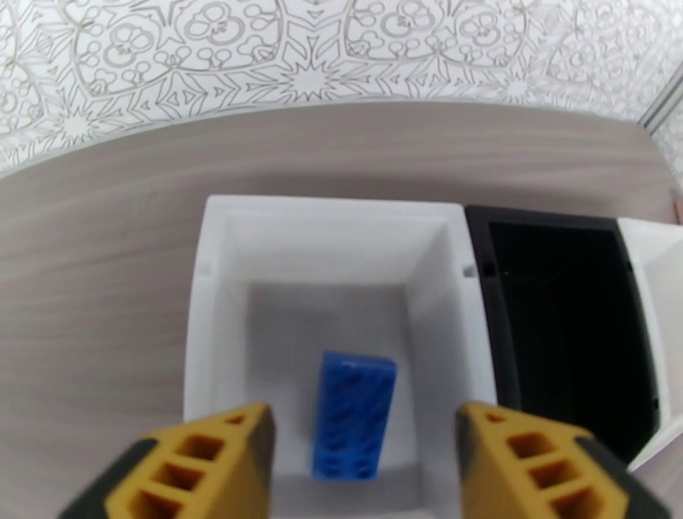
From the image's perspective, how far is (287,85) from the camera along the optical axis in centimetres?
30.0

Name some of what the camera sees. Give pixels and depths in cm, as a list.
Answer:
- black bin (563, 324): 22.2 cm

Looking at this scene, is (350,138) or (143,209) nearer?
(143,209)

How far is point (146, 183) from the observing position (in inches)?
9.21

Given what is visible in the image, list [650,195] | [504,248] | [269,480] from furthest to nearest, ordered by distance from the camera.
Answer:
1. [650,195]
2. [504,248]
3. [269,480]

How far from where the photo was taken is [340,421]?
0.472 ft

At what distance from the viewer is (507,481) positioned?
5.4cm

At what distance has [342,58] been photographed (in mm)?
287

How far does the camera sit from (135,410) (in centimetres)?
16.3

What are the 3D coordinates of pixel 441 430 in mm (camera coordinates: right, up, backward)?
(40, -88, -152)

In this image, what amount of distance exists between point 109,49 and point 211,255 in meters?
0.233

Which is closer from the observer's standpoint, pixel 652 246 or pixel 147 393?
pixel 147 393

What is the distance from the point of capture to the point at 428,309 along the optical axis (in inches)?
7.24

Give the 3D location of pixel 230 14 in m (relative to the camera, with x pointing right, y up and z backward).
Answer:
(-0.100, 0.183, -0.218)

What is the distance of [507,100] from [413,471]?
399 mm

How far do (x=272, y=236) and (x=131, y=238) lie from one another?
127 mm

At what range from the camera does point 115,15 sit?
0.572 ft

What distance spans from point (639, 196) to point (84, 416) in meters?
0.584
